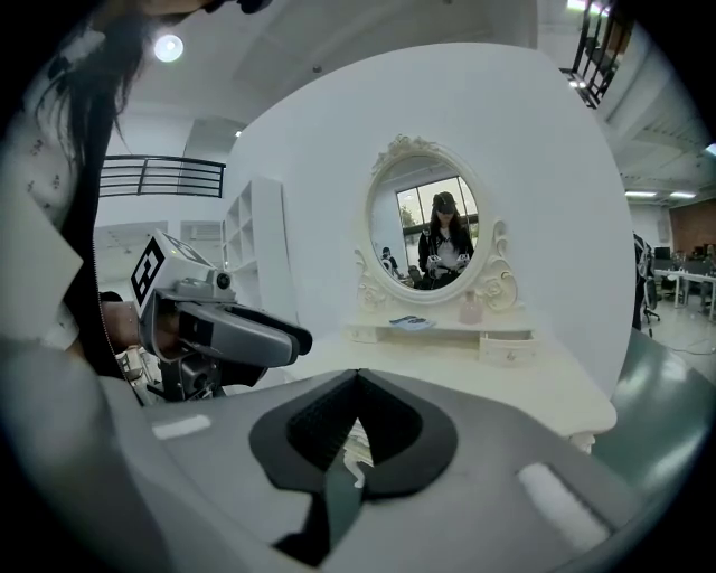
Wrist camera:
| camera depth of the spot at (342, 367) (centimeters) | 52.5 |
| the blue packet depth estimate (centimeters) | 58.9 |
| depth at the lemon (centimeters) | no lemon in view |
